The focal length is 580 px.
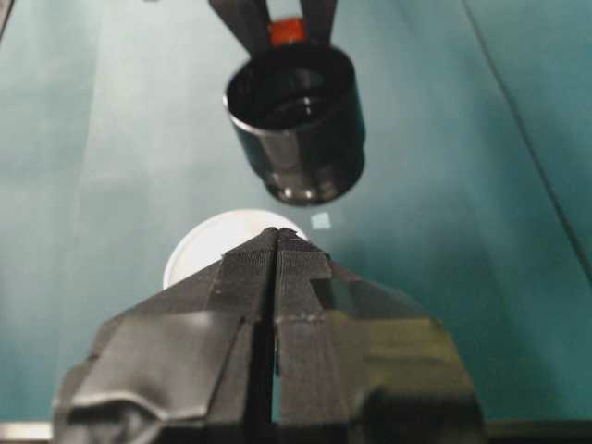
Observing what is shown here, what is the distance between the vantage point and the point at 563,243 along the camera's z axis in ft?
1.182

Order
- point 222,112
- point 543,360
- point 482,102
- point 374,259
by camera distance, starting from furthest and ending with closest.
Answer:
1. point 222,112
2. point 482,102
3. point 374,259
4. point 543,360

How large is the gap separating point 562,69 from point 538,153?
0.291ft

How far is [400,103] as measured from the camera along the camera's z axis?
0.450m

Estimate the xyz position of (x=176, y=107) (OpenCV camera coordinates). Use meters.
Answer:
(-0.112, -0.121, 0.494)

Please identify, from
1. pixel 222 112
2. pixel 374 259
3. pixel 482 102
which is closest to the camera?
pixel 374 259

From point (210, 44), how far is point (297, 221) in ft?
0.751

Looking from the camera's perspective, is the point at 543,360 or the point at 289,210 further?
the point at 289,210

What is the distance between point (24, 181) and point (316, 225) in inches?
10.16

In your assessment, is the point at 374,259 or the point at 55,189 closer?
the point at 374,259

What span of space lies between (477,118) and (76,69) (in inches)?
14.85

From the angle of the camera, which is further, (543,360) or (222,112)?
(222,112)

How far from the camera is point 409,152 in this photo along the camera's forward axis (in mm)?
421

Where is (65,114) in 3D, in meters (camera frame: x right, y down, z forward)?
(-0.219, -0.122, 0.518)

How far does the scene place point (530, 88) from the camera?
436mm

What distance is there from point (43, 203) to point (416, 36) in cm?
33.8

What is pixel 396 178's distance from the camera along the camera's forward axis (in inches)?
16.14

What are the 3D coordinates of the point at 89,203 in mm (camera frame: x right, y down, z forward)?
(-171, -36, 451)

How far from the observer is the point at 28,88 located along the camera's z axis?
1.806 ft

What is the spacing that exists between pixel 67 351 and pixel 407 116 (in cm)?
29.5

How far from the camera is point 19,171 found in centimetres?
48.8

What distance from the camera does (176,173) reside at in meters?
0.450

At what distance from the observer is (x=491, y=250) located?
14.42 inches
